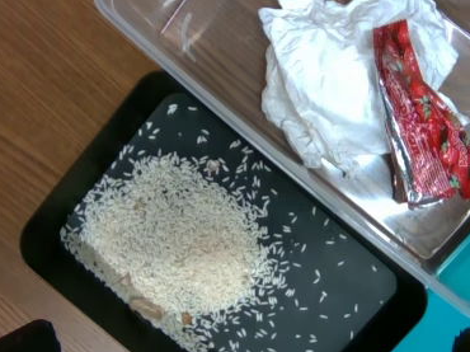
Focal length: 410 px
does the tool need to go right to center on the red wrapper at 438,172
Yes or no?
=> yes
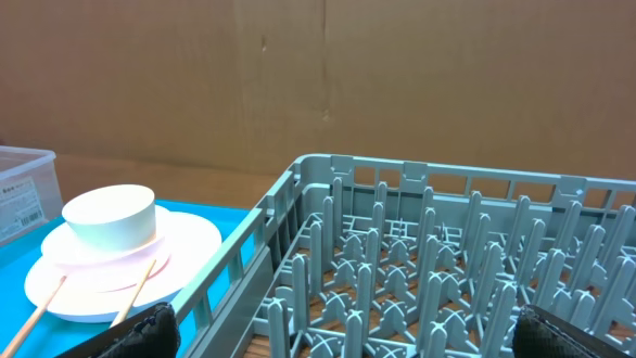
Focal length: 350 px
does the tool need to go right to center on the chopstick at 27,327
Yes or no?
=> no
